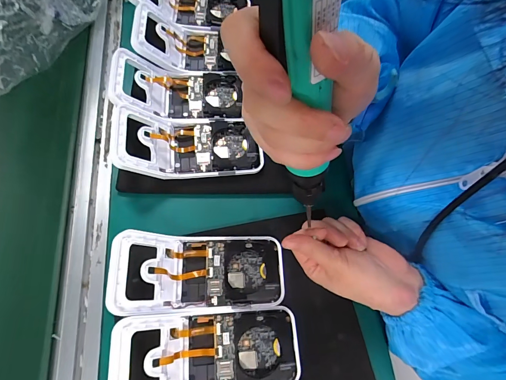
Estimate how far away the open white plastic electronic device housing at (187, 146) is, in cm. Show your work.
Opposite edges: (110, 138), (263, 156)
Actual span ≈ 18.2 cm
Span in the image = sqrt((263 - 110)^2 + (156 - 138)^2) = 154 px
Focal length ≈ 310 px
Depth = focal length * actual span / span in the image = 310 * 18.2 / 154 = 36.6 cm
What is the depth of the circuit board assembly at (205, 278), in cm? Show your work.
Opposite edges: (108, 272), (282, 272)
Actual span ≈ 17.5 cm
Span in the image = 282 - 108 = 174 px
Depth = focal length * actual span / span in the image = 310 * 17.5 / 174 = 31.2 cm
